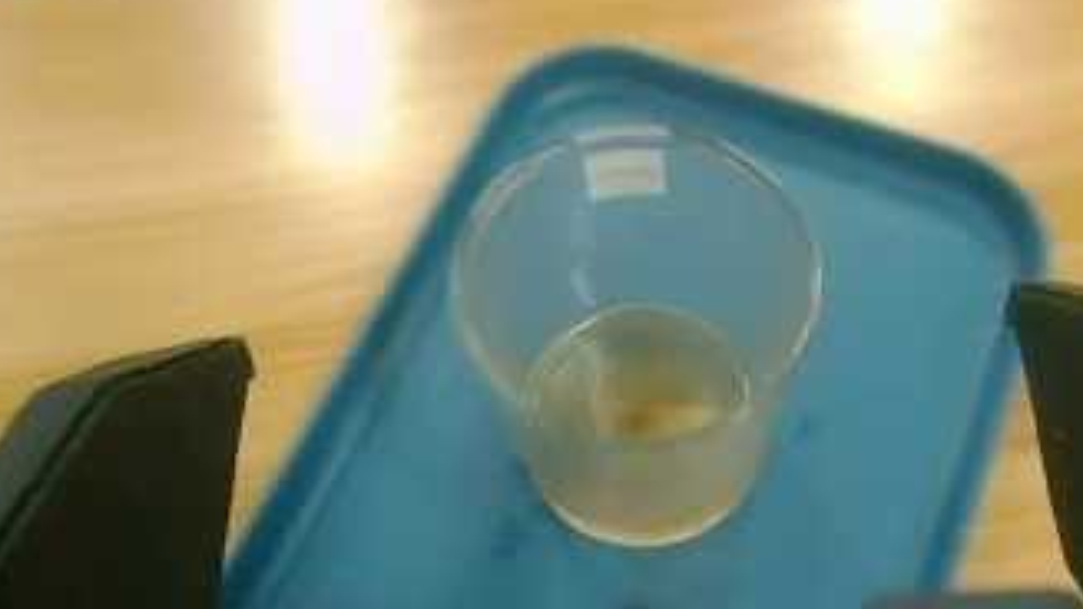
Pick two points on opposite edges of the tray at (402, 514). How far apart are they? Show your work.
Physical size ≈ 17.1 cm
Edges: (376, 313), (970, 510)
Apparent size = √((970 − 376)² + (510 − 313)²) = 626 px
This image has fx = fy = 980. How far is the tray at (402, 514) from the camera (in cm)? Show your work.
Distance = focal length × physical size / apparent size = 980 × 17.1 / 626 = 26.8 cm
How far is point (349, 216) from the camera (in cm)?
30.2
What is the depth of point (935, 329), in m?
0.28
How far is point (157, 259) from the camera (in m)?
0.30
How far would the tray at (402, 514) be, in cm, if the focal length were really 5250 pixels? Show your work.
Distance = focal length × physical size / apparent size = 5250 × 17.1 / 626 = 143.4 cm
